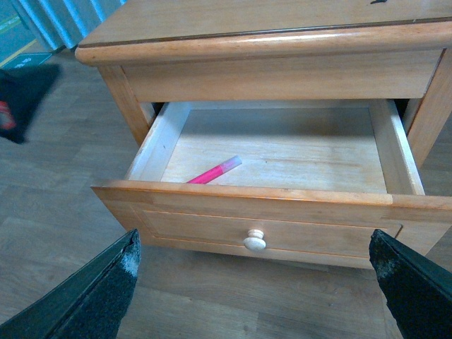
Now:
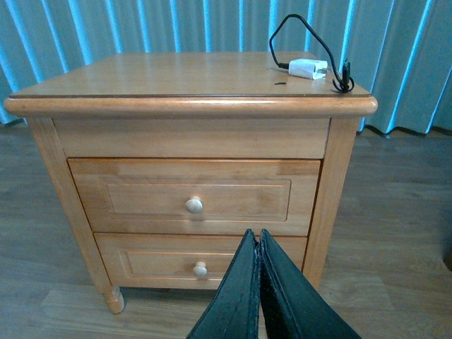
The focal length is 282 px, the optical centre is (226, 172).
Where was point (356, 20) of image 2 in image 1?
out of view
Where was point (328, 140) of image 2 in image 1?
[434, 75]
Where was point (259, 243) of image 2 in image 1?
on the gripper
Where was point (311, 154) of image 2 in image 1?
[408, 93]
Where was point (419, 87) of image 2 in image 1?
out of view
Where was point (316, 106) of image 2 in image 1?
[428, 35]
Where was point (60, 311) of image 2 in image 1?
hidden
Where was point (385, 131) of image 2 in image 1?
out of view
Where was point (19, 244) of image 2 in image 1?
[105, 169]
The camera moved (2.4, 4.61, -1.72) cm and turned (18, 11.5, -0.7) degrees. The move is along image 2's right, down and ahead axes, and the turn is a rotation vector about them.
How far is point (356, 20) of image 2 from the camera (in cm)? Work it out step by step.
Match in image 1: out of view, so can't triangulate
Depth by eye ≈ 120.2 cm
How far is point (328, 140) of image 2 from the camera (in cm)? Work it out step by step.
Match in image 1: (434, 75)
Lens distortion: small
With the camera's turn undone = (434, 75) rotated by (-18, -11.5, 0.7) degrees = (350, 174)
Parallax in y = 174 − 140 = 34 px
Pixels from centre = 174 − 172 = 2 px
Depth = (focal length × move down − pixels from centre × move ahead) ÷ parallax = (282 × 4.61 − 2 × (-1.72)) ÷ 34 = (1300.02 − (-3.44)) ÷ 34 = 1303.46 ÷ 34 = 38.3 cm
